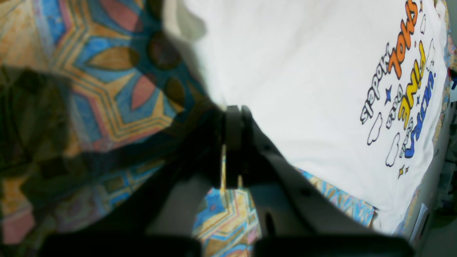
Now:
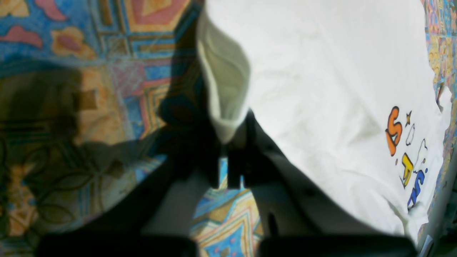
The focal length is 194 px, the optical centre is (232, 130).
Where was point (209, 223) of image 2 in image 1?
hidden
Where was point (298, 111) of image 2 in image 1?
[276, 37]
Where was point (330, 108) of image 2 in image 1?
[314, 42]
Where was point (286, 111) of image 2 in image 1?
[262, 35]
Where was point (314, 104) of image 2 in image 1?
[295, 33]
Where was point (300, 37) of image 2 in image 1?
out of view
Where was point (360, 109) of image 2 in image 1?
[347, 49]
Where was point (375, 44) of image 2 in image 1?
out of view
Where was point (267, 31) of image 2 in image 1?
out of view
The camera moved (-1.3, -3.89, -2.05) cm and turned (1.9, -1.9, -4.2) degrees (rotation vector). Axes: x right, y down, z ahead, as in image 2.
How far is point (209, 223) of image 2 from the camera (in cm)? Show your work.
Same point in image 1: hidden, so can't triangulate
Estimated depth ~ 12.7 cm
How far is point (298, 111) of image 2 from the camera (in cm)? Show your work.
Same point in image 1: (276, 37)
Lens distortion: small
Without the rotation = (276, 37) rotated by (-1.9, 1.9, 4.2) degrees = (289, 48)
Parallax in y = 48 - 111 = -63 px
Pixels from centre = 48 - 130 = -82 px
Depth = (focal length * move down - pixels from centre * move ahead) / parallax = (194 * (-3.89) - (-82) * (-2.05)) / (-63) = (-754.66 - 168.1) / (-63) = -922.76 / (-63) = 14.6 cm
